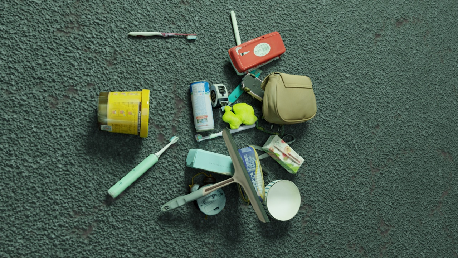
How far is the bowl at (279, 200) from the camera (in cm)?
95.7
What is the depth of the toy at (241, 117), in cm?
94.9
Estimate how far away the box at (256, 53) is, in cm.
97.7
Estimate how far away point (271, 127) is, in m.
0.966
